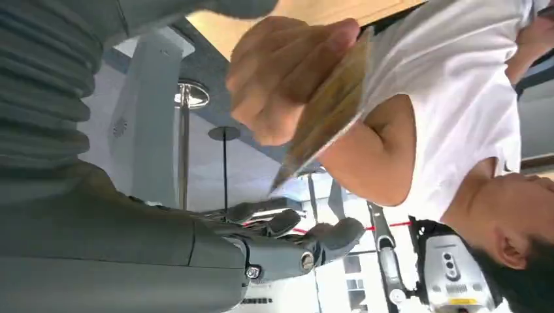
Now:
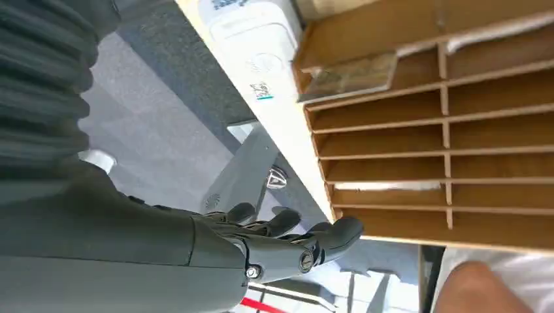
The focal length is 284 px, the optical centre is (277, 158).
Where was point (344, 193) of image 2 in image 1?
out of view
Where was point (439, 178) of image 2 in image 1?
out of view
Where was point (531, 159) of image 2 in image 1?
out of view
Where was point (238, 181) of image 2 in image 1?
[141, 97]
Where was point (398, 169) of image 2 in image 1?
out of view
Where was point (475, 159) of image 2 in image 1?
out of view
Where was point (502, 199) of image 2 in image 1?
out of view
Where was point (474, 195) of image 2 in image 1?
out of view
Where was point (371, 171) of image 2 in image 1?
out of view
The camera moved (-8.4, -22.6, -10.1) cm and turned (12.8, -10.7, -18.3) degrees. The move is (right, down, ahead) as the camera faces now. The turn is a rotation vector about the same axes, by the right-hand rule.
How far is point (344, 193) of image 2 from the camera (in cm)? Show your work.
Match in image 1: out of view, so can't triangulate
Depth by eye ≈ 27.8 cm
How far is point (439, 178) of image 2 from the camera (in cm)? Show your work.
Match in image 1: out of view, so can't triangulate
Depth by eye ≈ 22.1 cm
